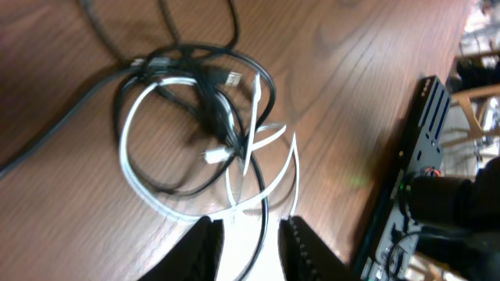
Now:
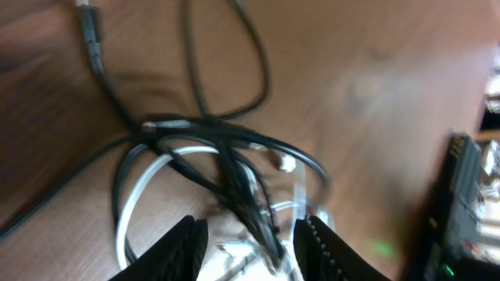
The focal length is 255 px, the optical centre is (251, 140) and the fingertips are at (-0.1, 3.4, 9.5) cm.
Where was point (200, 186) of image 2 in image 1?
[184, 112]
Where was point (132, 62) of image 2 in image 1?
[118, 12]
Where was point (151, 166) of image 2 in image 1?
[142, 93]
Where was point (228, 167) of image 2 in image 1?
[204, 93]
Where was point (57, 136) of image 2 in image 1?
[64, 72]
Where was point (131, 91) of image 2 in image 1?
[121, 36]
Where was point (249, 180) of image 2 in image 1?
[224, 106]
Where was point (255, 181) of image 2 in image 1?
[229, 108]
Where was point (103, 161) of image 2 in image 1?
[104, 91]
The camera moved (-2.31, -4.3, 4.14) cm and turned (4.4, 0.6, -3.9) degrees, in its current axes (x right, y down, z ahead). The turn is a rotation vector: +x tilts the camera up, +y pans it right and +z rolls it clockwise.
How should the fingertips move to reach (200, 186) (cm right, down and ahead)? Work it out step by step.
In image 1: (184, 112)
Lens distortion: small
With the camera's turn undone = (184, 112) rotated by (-4.4, -0.6, 3.9) degrees = (183, 127)
Parallax in y = 127 - 186 = -59 px
Pixels from centre = 127 - 140 = -13 px
Depth = (focal length · move down - pixels from centre · move ahead) / parallax = (255 · (-4.3) - (-13) · 4.14) / (-59) = (-1096.5 - (-53.82)) / (-59) = -1042.68 / (-59) = 17.7 cm
Right of the camera = (x - centre x) · depth / focal length = (200 - 251) · 17.7 / 255 = -3.5 cm
Down from the camera = (y - centre y) · depth / focal length = (186 - 140) · 17.7 / 255 = 3.2 cm
From the fingertips = (right, down, depth) - fingertips = (-3.5, 3.2, 17.7) - (-0.1, 3.4, 9.5) = (-3.4, -0.2, 8.2) cm
Between the fingers? no
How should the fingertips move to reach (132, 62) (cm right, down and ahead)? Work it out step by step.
In image 1: (118, 12)
Lens distortion: small, but the parallax is too slight for a reliable depth
Depth by eye ≈ 16.7 cm
Right of the camera = (x - centre x) · depth / focal length = (132 - 251) · 16.7 / 255 = -7.8 cm
Down from the camera = (y - centre y) · depth / focal length = (62 - 140) · 16.7 / 255 = -5.1 cm
From the fingertips = (right, down, depth) - fingertips = (-7.8, -5.1, 16.7) - (-0.1, 3.4, 9.5) = (-7.7, -8.5, 7.2) cm
Between the fingers? no
